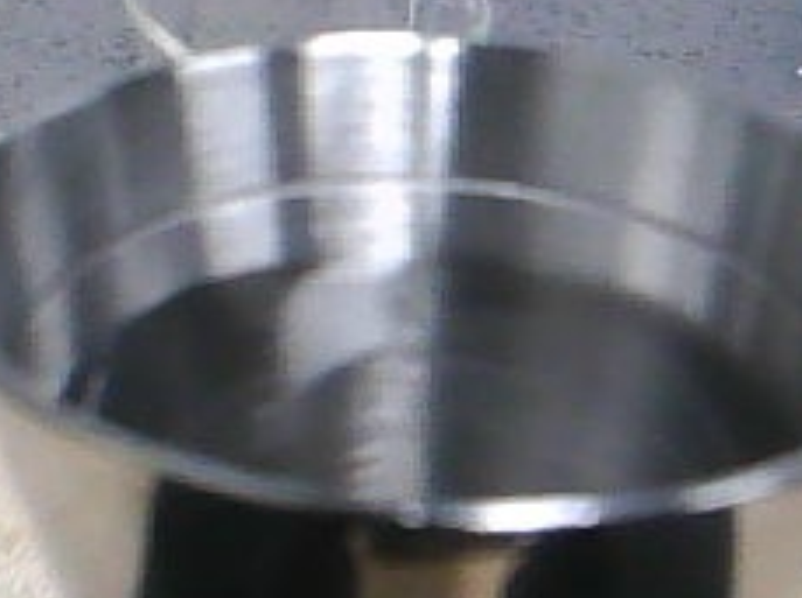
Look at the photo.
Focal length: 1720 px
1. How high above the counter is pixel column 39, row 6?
Its height is 0.000 metres.
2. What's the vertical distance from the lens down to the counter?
The camera is at 0.177 metres.
